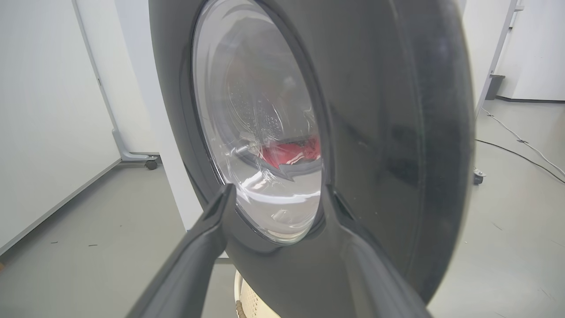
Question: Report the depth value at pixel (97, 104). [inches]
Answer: ~36.4 inches

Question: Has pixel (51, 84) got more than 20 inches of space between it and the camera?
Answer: Yes

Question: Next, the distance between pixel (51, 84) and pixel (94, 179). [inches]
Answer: ~15.8 inches

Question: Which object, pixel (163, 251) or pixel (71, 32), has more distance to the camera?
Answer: Pixel (71, 32)

